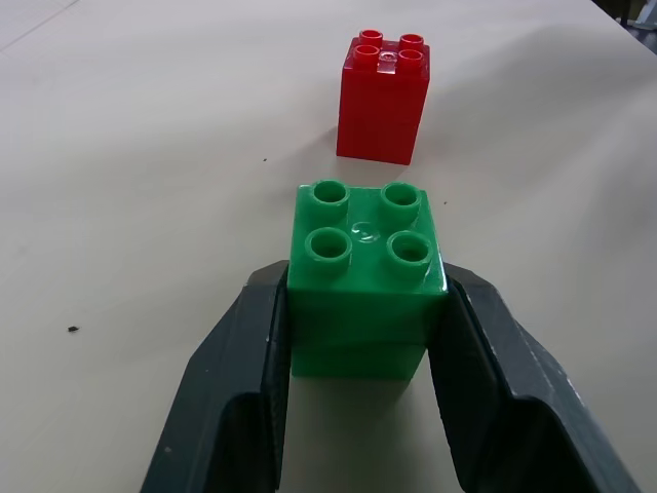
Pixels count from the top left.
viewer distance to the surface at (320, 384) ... 9.2 cm
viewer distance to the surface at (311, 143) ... 17.4 cm
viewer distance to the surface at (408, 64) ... 14.3 cm
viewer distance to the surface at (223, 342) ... 6.6 cm
